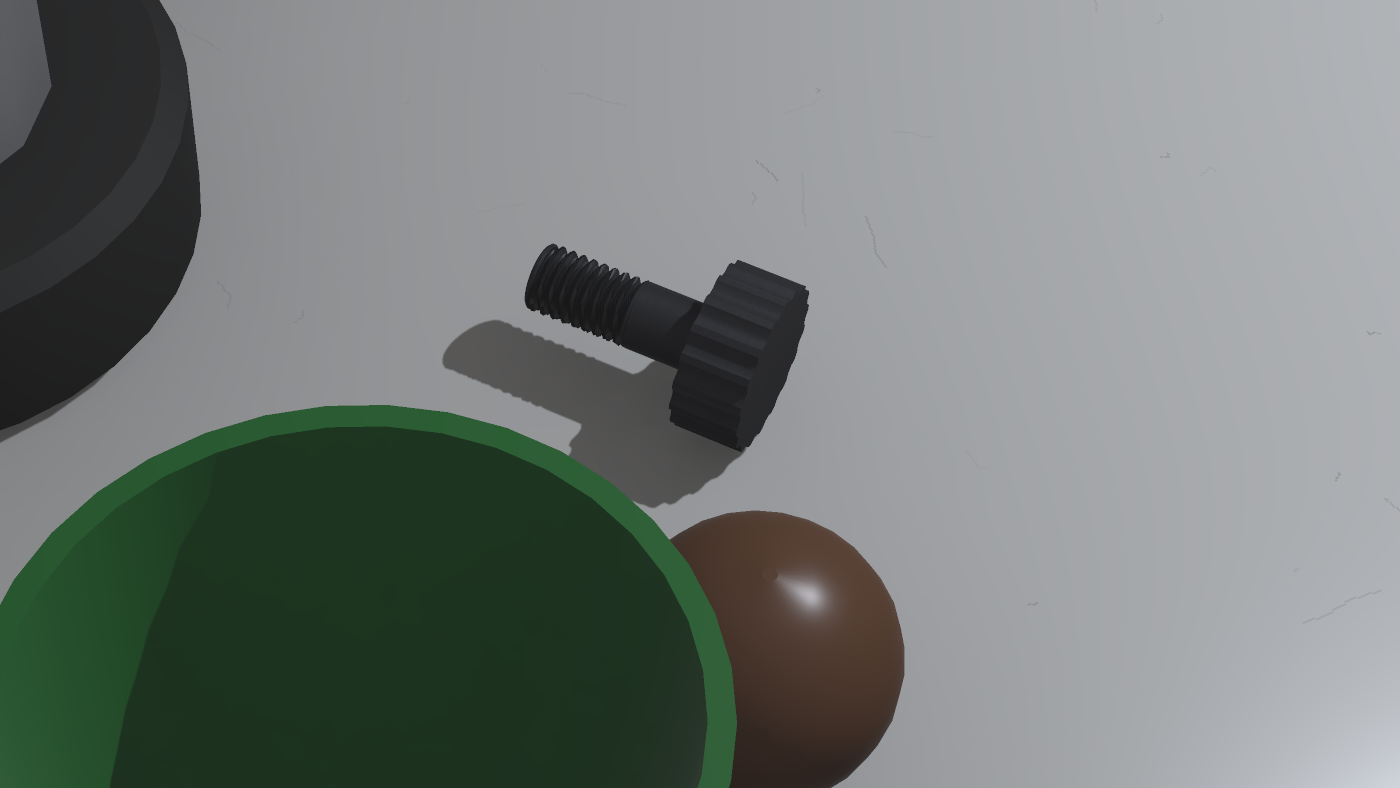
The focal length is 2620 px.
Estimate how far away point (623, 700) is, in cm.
29.6
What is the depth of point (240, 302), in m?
0.442
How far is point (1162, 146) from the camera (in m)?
0.481
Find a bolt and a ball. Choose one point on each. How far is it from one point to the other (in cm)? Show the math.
Bolt: pixel (675, 330), depth ≈ 42.0 cm
Ball: pixel (798, 645), depth ≈ 35.9 cm
Gap in the image plane ≈ 4.8 cm
Depth gap = 42.0 − 35.9 = 6.1 cm
Distance = √(gap in the image plane² + depth gap²) = √(4.8² + 6.1²) = 7.8 cm
